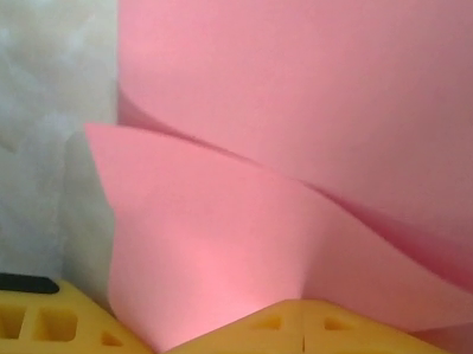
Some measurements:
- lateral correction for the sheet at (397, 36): Right.
